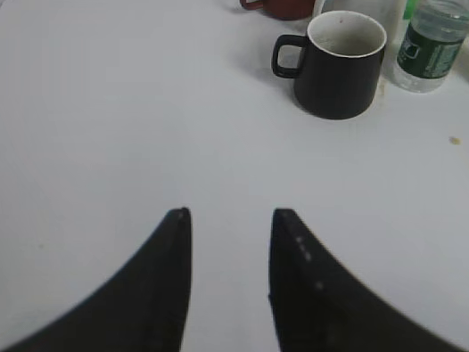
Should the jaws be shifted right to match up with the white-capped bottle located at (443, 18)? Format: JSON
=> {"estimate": true}
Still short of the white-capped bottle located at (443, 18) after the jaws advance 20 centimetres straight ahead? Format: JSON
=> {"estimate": true}
